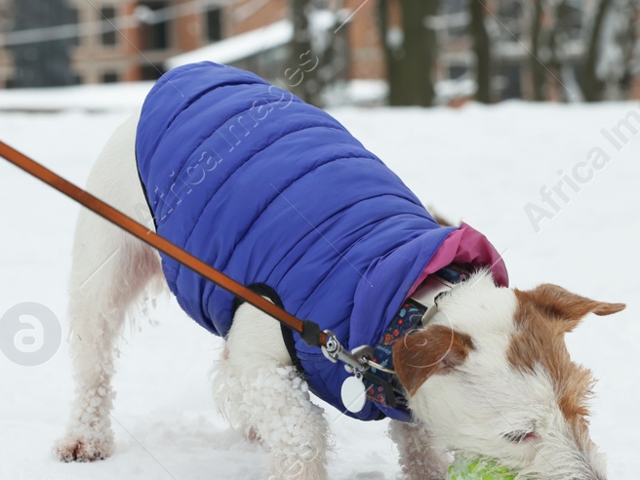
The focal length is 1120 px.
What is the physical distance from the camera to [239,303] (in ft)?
11.5

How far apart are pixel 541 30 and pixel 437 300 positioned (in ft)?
74.6

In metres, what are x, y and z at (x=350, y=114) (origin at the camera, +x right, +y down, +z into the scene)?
(0.29, -1.18, 10.49)

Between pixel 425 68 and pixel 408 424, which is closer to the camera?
pixel 408 424

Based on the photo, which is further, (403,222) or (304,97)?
(304,97)

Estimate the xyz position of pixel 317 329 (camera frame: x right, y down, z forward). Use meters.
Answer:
(-0.01, 0.25, 3.21)

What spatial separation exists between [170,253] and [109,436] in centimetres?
110

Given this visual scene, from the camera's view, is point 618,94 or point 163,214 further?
point 618,94

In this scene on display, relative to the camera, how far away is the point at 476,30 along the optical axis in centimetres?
1803

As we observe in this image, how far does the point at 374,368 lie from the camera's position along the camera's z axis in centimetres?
326

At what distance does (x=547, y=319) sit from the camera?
318 centimetres

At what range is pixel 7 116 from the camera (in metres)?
10.4

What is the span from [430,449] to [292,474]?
0.46m

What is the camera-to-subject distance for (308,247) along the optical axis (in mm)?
3352

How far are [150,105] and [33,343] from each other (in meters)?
1.64

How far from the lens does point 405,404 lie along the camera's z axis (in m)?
3.38

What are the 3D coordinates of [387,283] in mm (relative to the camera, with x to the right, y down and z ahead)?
(188, 120, 3203)

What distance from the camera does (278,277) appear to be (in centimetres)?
340

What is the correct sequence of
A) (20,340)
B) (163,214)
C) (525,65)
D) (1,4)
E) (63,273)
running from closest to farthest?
(163,214) → (20,340) → (63,273) → (1,4) → (525,65)

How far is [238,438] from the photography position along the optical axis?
13.6ft

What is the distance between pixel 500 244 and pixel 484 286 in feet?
10.9

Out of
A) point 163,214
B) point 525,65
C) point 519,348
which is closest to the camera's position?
point 519,348

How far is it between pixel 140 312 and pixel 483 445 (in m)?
1.58
